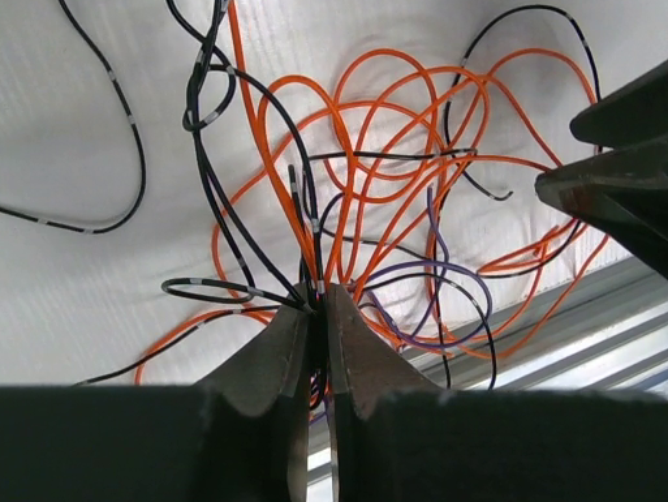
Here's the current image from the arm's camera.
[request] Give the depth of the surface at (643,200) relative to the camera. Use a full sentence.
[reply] In camera coordinates, the surface at (643,200) has a depth of 15.1 centimetres.
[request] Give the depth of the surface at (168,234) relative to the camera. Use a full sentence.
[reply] In camera coordinates, the surface at (168,234) has a depth of 18.2 centimetres.
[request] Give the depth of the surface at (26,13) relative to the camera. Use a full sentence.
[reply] In camera coordinates, the surface at (26,13) has a depth of 13.9 centimetres.
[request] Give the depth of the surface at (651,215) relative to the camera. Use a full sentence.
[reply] In camera coordinates, the surface at (651,215) has a depth of 15.2 centimetres.
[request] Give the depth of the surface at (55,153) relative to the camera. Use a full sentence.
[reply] In camera coordinates, the surface at (55,153) has a depth of 15.7 centimetres.
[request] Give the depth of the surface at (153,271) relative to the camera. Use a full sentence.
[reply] In camera coordinates, the surface at (153,271) has a depth of 18.6 centimetres.
